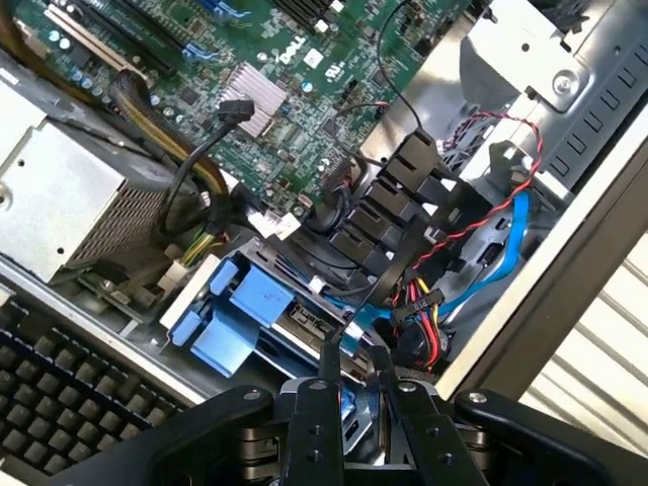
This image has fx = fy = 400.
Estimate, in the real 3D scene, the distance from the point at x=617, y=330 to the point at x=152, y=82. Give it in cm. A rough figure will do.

Just about 50 cm.

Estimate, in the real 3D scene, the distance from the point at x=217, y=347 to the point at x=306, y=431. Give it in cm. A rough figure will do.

Just about 13 cm.

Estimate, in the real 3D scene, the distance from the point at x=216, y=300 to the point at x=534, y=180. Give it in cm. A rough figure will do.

Just about 19 cm.

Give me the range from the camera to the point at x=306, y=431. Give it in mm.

Estimated at 85 mm.

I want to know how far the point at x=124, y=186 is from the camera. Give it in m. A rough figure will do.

About 0.19 m from the camera.

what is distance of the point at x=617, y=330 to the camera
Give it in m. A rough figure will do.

Approximately 0.41 m.

